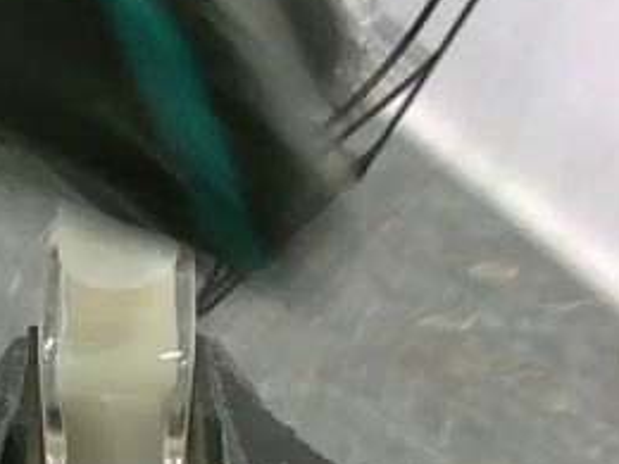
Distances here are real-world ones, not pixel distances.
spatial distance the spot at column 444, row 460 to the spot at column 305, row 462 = 22 inches
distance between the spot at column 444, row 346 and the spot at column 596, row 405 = 5 inches
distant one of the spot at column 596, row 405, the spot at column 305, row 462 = the spot at column 596, row 405
